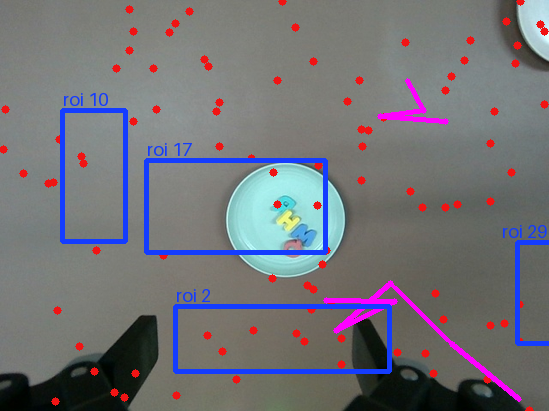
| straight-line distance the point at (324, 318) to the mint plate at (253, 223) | 230 mm. |
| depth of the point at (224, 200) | 582 mm. |
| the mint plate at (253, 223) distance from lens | 585 mm. |
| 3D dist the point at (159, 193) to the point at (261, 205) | 181 mm. |
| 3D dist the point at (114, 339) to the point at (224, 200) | 366 mm. |
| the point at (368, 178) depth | 566 mm. |
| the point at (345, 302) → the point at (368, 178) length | 236 mm. |
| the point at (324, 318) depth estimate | 631 mm. |
